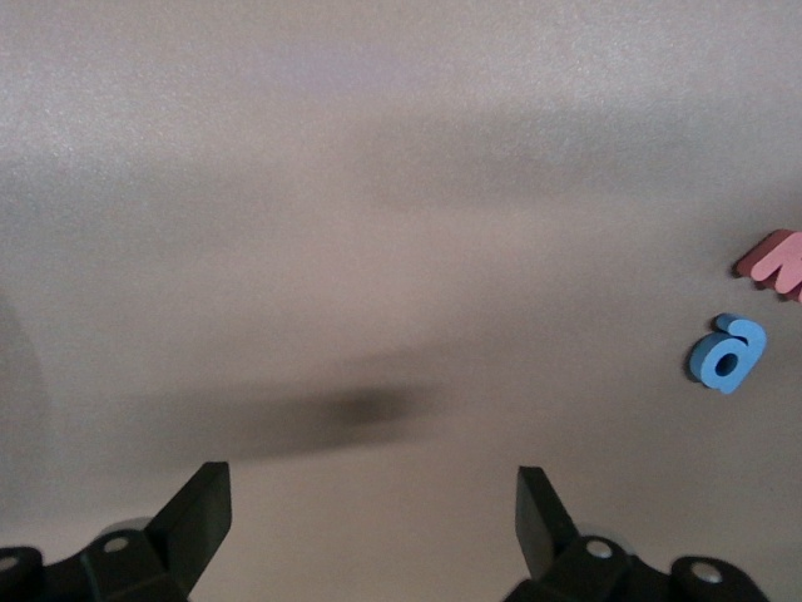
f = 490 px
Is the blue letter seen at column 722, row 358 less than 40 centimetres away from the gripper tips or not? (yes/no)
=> yes
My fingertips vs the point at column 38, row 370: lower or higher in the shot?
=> lower
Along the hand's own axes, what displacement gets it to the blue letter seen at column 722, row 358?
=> right: 15.3 centimetres, then up: 3.4 centimetres, then forward: 5.5 centimetres
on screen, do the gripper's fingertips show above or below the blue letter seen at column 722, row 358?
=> below
